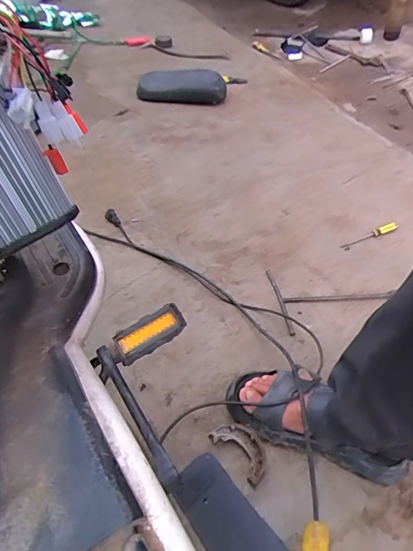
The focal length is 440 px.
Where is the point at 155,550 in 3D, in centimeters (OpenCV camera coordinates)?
(-2.7, 14.8, 23.7)

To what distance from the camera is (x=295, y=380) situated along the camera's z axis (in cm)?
70.9

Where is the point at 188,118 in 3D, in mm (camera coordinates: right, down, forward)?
(-60, -528, 1483)

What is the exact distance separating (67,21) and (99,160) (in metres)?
1.100

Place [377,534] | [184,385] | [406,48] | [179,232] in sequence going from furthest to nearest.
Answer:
1. [406,48]
2. [179,232]
3. [184,385]
4. [377,534]

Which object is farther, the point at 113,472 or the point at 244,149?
the point at 244,149

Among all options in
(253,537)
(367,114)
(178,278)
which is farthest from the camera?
(367,114)

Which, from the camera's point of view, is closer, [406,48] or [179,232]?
[179,232]

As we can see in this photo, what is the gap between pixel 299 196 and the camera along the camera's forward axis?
1213mm

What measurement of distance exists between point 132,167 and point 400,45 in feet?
5.019

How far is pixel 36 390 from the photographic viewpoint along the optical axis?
11.53 inches

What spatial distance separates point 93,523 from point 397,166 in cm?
139.1

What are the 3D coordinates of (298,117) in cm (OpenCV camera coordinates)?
(32.7, -55.9, 156.4)

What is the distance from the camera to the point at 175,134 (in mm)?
1423

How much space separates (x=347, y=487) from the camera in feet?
2.146

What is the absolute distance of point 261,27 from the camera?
237.9 cm

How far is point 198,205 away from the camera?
1.164m

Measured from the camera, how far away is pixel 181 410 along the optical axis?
73.0 cm

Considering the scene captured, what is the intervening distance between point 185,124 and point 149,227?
0.553 meters

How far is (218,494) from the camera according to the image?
56.3 cm

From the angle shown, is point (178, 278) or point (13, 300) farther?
point (178, 278)

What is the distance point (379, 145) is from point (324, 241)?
62.5 cm

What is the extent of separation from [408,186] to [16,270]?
119.5 cm
